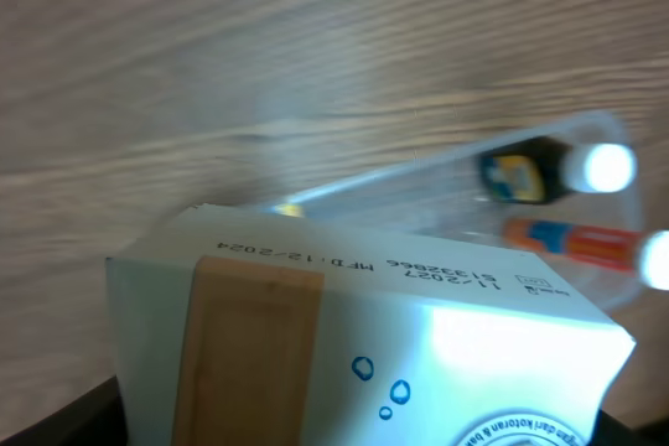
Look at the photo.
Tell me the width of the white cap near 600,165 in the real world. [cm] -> roughly 2.9cm
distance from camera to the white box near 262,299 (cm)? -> roughly 5.8cm
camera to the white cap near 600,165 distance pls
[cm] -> roughly 23.8cm
